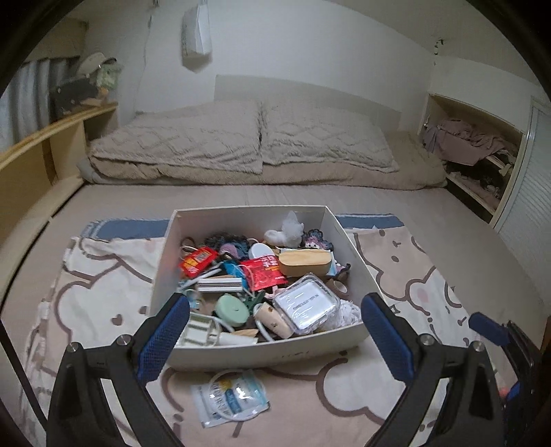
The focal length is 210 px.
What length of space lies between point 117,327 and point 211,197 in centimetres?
48.8

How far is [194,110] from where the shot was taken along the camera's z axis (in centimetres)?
78.7

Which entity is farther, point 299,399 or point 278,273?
point 278,273

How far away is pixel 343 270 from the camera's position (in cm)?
32.7

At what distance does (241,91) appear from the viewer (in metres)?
0.882

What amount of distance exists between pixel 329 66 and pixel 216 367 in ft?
4.289

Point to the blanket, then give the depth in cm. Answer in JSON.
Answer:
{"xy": [430, 275], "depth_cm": 43.2}

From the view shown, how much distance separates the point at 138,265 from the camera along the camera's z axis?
375 millimetres

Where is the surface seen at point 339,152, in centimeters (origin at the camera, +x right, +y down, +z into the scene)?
(27.7, -35.5, 81.8)

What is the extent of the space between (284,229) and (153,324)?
1.145ft

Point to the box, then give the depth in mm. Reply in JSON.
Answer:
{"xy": [261, 350], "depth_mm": 214}

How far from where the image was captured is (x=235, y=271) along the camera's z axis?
0.343m

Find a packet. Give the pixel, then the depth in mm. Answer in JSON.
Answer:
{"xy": [232, 397], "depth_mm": 218}

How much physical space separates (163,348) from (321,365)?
281 mm

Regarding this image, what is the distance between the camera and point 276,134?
77.0 centimetres

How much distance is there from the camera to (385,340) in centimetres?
7.8

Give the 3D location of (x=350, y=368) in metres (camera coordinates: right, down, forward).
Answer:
(0.122, 0.210, 0.273)

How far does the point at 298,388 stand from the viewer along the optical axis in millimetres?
246

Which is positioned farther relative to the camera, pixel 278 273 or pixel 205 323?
pixel 278 273

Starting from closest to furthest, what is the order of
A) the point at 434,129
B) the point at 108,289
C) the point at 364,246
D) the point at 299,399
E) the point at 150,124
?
the point at 299,399 → the point at 108,289 → the point at 364,246 → the point at 150,124 → the point at 434,129
